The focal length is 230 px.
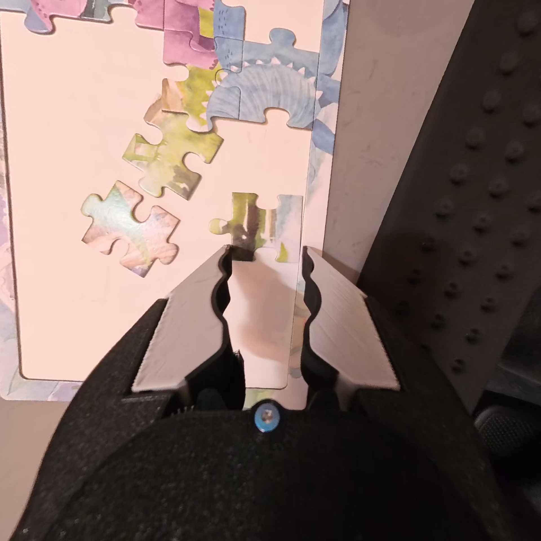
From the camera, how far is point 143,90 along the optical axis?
0.140 metres

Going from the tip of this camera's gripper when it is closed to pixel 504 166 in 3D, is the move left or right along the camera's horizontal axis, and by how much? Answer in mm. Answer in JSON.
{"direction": "right", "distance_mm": 139}

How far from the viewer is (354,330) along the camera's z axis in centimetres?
7.8

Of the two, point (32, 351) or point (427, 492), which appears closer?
point (427, 492)

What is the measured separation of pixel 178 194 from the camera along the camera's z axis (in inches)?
5.89

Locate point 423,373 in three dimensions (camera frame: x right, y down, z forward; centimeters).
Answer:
(4.4, 2.9, 6.5)

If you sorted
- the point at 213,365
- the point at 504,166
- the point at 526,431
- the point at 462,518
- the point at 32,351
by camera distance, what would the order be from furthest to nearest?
the point at 526,431, the point at 32,351, the point at 504,166, the point at 213,365, the point at 462,518

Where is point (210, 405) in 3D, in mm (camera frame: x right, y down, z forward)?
(-15, 34, 57)

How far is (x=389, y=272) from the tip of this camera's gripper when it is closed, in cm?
7.9

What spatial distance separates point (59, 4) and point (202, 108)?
0.312 feet

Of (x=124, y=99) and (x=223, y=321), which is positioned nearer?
(x=223, y=321)

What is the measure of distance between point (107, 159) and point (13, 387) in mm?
171

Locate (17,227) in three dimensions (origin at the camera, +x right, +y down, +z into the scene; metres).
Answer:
(-0.163, -0.028, 0.147)

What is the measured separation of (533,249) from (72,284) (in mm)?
295

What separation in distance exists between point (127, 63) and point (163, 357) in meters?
0.176

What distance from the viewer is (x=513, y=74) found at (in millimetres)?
130

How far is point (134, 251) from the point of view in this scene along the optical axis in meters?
0.152

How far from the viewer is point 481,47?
133 millimetres

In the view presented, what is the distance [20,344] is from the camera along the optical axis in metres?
0.156

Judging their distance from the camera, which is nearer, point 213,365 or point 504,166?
point 213,365

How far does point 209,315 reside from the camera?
3.30 inches

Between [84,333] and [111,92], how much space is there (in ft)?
0.514

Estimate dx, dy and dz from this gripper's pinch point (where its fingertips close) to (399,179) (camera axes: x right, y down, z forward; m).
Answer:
(0.088, -0.048, 0.003)

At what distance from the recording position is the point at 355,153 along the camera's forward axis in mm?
152

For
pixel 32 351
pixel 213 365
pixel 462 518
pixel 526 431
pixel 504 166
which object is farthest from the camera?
pixel 526 431

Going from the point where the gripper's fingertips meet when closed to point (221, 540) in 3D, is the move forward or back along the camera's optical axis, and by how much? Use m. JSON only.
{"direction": "back", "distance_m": 0.116}

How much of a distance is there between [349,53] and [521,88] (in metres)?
0.101
